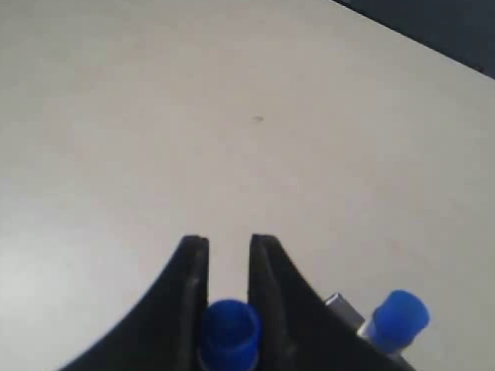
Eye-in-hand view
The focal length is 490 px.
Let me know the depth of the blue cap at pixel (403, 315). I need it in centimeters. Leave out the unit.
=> 13.7
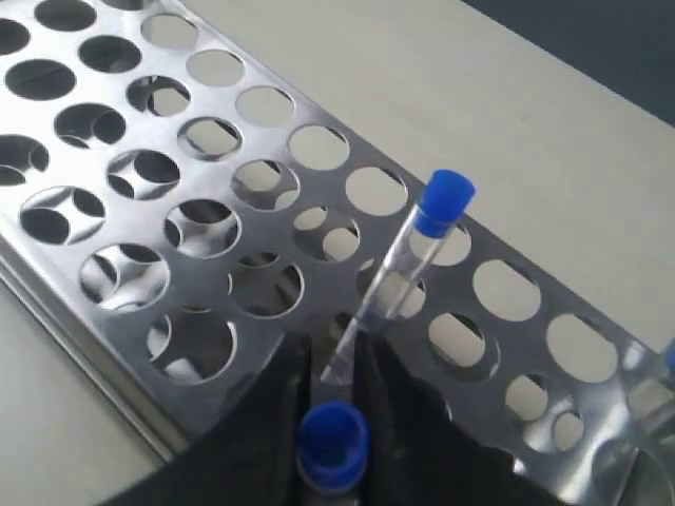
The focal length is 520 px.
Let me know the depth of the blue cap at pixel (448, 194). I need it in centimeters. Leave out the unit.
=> 13.3
